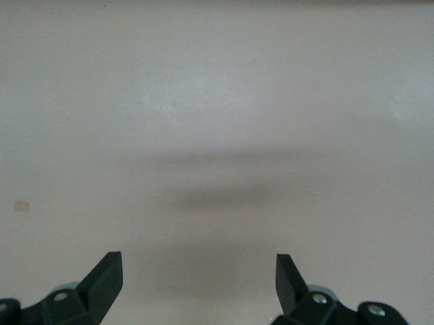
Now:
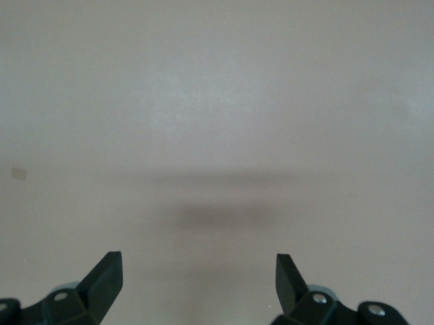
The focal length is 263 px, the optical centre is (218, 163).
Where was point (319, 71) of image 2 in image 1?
[312, 93]
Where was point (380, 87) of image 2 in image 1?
[373, 106]
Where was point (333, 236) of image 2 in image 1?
[330, 251]
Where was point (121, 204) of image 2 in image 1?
[123, 230]
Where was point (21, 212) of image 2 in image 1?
[27, 243]
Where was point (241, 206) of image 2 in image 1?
[240, 227]
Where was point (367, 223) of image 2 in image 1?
[363, 238]
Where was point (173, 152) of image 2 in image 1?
[172, 178]
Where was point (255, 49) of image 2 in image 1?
[248, 75]
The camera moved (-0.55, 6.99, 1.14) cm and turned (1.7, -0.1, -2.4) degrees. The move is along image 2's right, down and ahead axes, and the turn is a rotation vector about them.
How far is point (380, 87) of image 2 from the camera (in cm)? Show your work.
In image 1: (373, 106)
Lens distortion: small
Without the rotation = (373, 106) rotated by (-1.7, 0.1, 2.4) degrees = (375, 121)
Disparity in y = 121 - 87 = 34 px
Pixels from centre = 121 - 163 = -42 px
Depth = (focal length * move down - pixels from centre * move ahead) / disparity = (263 * 6.99 - (-42) * 1.14) / 34 = (1838.37 - (-47.88)) / 34 = 1886.25 / 34 = 55.5 cm
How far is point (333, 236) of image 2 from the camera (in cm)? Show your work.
In image 1: (330, 251)
Lens distortion: small
Without the rotation = (330, 251) rotated by (-1.7, 0.1, 2.4) degrees = (328, 265)
Disparity in y = 265 - 236 = 29 px
Pixels from centre = 265 - 163 = 102 px
Depth = (focal length * move down - pixels from centre * move ahead) / disparity = (263 * 6.99 - 102 * 1.14) / 29 = (1838.37 - 116.28) / 29 = 1722.09 / 29 = 59.4 cm
